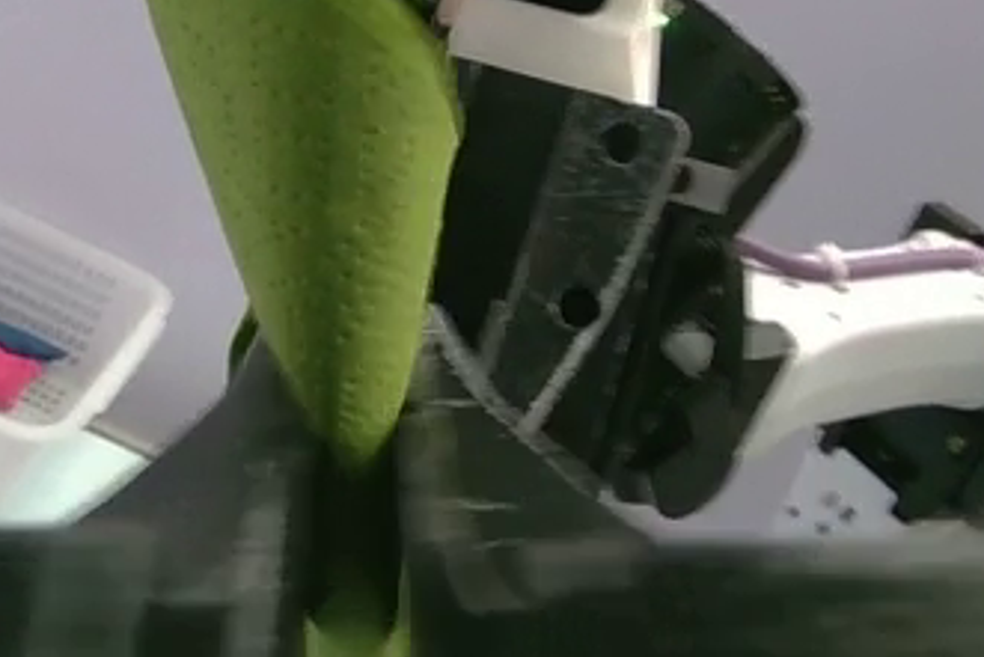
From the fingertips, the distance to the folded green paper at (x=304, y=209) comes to 58 millimeters.
